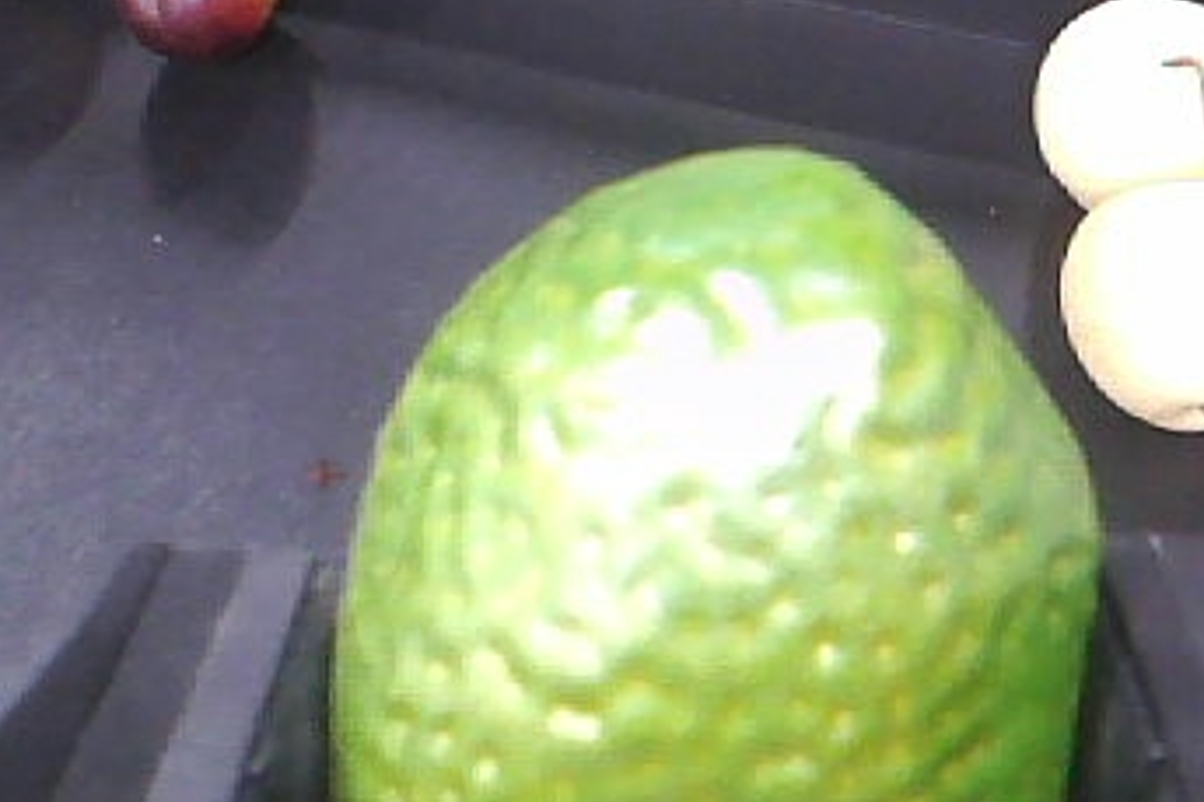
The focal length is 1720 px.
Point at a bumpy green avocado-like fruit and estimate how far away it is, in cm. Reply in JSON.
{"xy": [712, 628], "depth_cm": 9.9}
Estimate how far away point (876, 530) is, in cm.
10.2
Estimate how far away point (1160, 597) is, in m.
0.12
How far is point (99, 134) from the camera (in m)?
0.68
